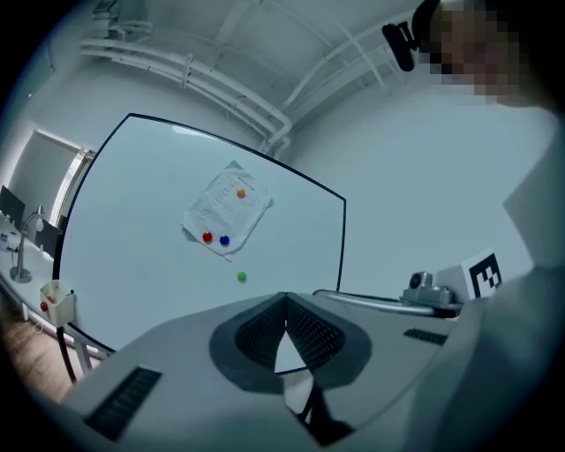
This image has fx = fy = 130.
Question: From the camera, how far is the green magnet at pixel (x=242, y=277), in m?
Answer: Roughly 0.409 meters.

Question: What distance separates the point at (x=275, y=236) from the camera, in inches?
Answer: The camera is 19.3 inches from the point at (x=275, y=236).

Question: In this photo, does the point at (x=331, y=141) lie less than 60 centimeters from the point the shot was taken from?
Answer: Nope.

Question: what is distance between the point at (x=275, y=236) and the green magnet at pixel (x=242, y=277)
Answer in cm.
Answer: Just about 18.8 centimeters.

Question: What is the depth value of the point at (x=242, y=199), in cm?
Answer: 45.7 centimeters from the camera.

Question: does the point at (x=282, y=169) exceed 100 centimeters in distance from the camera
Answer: Nope.

